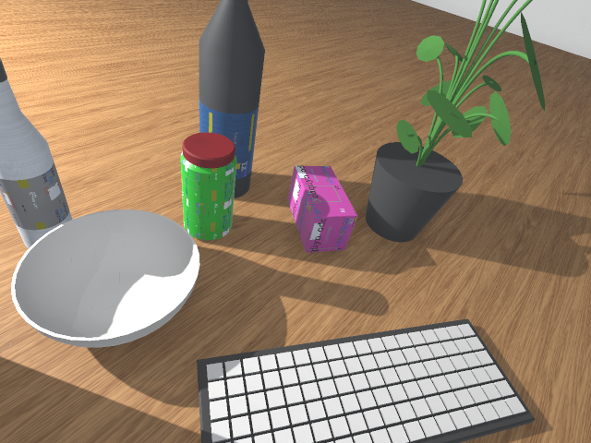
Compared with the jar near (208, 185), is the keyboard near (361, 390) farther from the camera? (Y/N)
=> N
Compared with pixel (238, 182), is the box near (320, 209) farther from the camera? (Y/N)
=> N
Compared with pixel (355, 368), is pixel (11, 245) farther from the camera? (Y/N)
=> Y
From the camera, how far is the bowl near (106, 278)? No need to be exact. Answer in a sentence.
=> It's 44 cm away.
